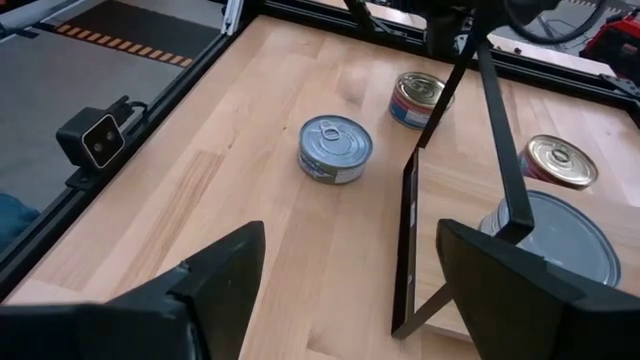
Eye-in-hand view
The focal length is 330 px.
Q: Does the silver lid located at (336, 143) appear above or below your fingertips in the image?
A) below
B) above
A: B
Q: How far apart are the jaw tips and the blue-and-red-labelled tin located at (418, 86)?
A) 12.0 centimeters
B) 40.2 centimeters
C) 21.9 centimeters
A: B
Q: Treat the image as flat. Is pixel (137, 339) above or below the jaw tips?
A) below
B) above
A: A
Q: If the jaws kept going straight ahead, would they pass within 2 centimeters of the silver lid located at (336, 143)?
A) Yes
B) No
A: B
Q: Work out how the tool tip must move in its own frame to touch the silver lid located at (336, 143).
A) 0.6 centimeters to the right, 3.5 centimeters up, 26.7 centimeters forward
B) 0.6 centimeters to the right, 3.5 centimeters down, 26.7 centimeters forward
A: B
